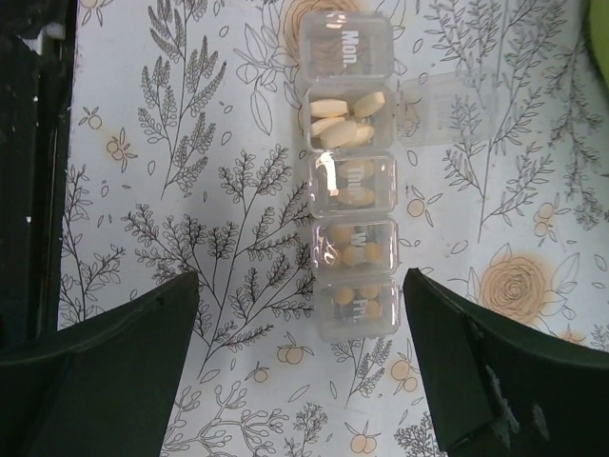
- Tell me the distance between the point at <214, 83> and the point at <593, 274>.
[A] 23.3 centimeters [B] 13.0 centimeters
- A
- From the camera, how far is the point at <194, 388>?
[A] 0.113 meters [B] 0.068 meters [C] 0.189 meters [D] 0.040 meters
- C
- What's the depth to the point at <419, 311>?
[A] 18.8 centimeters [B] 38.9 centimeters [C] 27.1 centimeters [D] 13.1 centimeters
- D
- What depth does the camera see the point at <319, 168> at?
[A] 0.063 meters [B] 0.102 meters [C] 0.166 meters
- C
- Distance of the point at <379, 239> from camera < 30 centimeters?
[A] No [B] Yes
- B
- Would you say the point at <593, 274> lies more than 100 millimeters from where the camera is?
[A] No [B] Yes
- B
